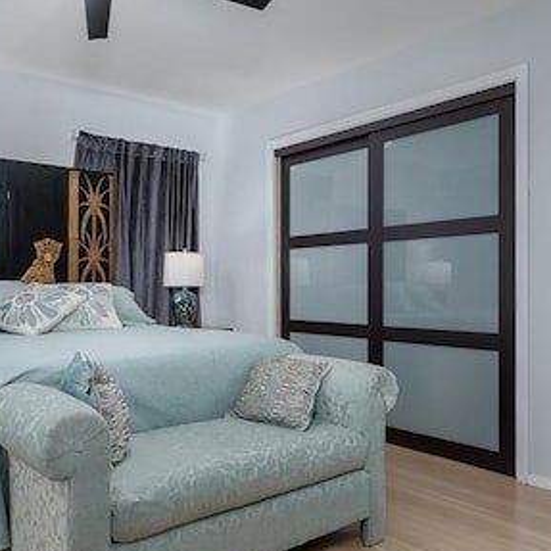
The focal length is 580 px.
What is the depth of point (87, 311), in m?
3.379
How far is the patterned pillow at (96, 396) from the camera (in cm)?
194.0
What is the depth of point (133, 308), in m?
3.668
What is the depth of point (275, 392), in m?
2.357
